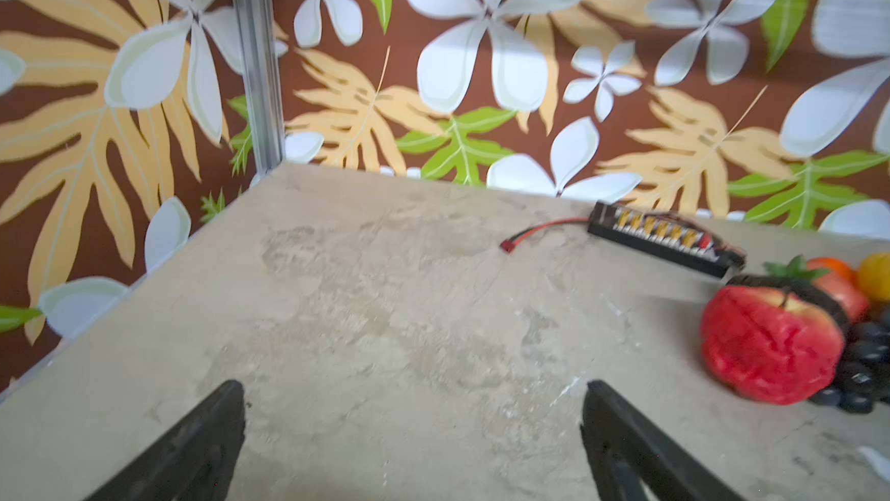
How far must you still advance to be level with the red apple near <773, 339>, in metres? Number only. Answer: 0.104
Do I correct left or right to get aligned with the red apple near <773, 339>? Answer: right
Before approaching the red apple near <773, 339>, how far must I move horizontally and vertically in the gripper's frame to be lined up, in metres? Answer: 0.241 to the right, 0.089 down
